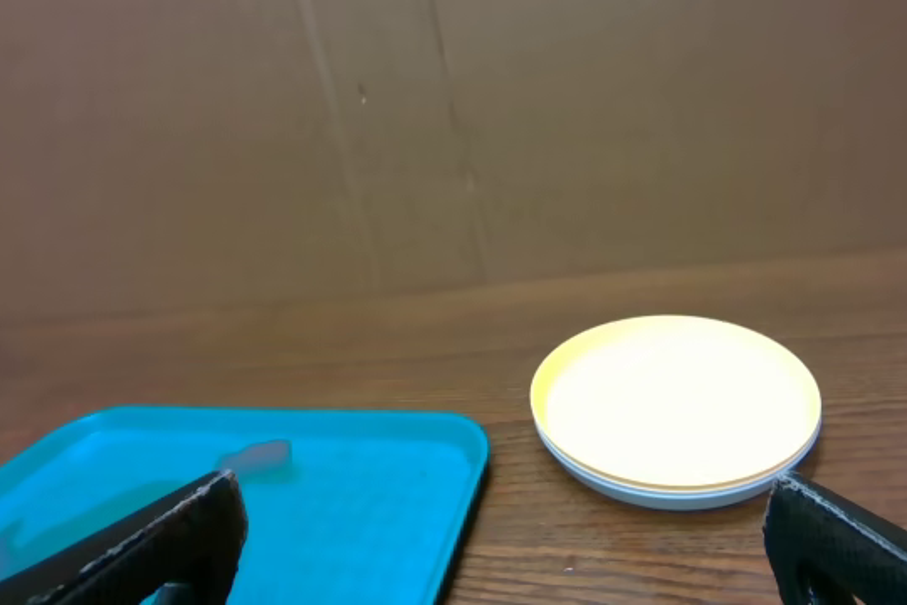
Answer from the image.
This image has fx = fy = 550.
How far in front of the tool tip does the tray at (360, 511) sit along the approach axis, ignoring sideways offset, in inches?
approximately 7.5 in

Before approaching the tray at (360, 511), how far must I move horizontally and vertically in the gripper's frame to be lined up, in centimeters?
left: 9.3 cm, then down: 19.8 cm

